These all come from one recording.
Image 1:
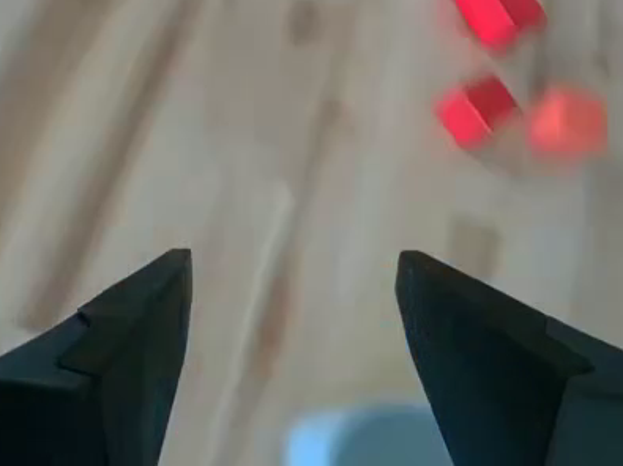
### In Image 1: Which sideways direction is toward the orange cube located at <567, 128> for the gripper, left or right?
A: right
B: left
A

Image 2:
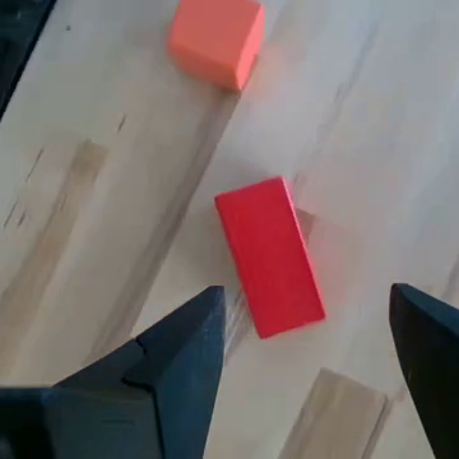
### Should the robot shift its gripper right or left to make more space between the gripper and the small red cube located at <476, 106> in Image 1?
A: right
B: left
B

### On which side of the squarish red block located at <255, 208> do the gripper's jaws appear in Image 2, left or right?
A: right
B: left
A

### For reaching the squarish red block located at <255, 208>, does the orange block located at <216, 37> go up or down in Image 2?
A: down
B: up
A

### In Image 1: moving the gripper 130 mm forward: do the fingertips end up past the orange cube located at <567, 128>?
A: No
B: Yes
A

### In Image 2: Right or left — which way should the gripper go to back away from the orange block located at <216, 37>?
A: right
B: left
A

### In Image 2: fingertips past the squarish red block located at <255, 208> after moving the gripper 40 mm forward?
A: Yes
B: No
B

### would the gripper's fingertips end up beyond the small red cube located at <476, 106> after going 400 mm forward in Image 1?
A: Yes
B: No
A

